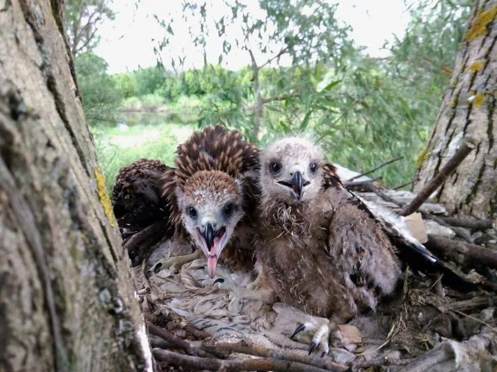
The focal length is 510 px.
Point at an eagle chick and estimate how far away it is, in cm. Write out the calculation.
Pixel: (323, 239)
Opposite edges: (268, 148), (365, 308)
Apparent span = √((365 − 268)² + (308 − 148)²) = 187 px
True span ≈ 19.0 cm
Depth = focal length × true span / apparent span = 510 × 19.0 / 187 = 51.8 cm
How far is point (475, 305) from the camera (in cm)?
50.3
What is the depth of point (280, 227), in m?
0.521
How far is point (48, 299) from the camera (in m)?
0.287
